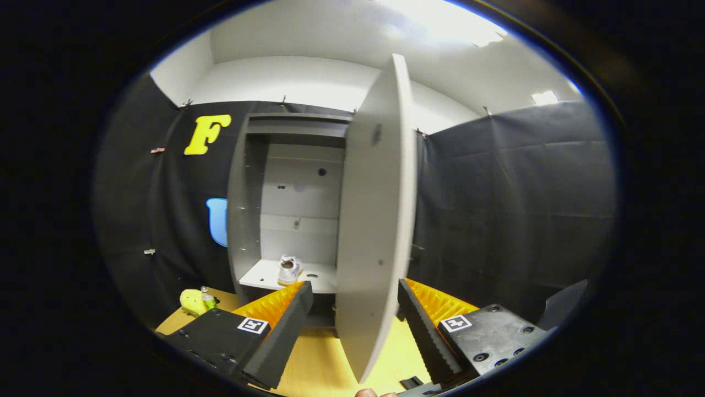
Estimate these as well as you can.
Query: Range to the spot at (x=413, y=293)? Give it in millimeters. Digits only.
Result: 115
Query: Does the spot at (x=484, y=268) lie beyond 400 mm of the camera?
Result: Yes
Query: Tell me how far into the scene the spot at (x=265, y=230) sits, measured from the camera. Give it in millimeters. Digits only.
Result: 729
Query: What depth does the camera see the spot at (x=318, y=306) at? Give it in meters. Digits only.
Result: 0.625
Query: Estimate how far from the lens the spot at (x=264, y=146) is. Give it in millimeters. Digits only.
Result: 668
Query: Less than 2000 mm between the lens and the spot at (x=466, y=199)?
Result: Yes
